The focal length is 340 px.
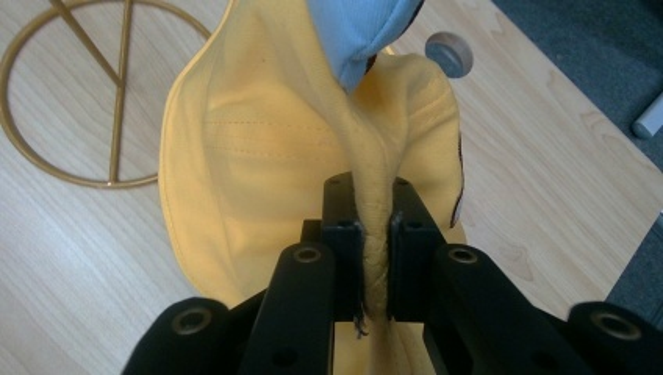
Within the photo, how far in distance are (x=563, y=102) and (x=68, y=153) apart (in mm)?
436

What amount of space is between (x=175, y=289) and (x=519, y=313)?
23.4cm

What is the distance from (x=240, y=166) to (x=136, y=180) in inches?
5.76

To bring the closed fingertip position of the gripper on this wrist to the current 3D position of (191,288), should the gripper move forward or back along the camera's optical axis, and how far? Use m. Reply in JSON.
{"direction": "forward", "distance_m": 0.126}

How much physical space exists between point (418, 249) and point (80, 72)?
0.293 metres

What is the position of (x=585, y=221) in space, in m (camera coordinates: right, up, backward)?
(0.236, -0.032, -0.313)

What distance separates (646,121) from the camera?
1.133m

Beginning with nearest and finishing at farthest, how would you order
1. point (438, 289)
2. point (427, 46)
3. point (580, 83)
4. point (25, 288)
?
point (438, 289) → point (25, 288) → point (427, 46) → point (580, 83)

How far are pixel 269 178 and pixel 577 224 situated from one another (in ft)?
1.014

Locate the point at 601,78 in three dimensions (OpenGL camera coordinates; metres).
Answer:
(0.949, 0.380, -1.183)

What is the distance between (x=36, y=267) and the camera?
22.3cm

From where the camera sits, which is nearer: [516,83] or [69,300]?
[69,300]

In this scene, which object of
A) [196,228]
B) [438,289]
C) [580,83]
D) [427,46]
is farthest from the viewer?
[580,83]

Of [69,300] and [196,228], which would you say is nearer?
[196,228]

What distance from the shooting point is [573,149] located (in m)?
0.328

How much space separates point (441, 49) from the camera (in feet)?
1.086

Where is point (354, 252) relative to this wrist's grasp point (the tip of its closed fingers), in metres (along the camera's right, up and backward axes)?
(-0.003, -0.009, 0.033)

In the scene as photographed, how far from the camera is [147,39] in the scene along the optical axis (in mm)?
270

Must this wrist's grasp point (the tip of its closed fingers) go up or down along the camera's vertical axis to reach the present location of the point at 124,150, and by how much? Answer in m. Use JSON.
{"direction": "up", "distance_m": 0.033}

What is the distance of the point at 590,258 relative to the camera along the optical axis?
305 mm

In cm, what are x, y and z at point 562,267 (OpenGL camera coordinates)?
(20.4, -7.2, -29.8)

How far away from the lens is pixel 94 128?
249 millimetres

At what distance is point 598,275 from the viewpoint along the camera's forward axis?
303 mm

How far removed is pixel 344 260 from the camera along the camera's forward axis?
79mm

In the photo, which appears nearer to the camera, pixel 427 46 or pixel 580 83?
pixel 427 46

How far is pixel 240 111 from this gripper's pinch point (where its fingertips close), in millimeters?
65

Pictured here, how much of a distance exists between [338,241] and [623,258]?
36.0 cm
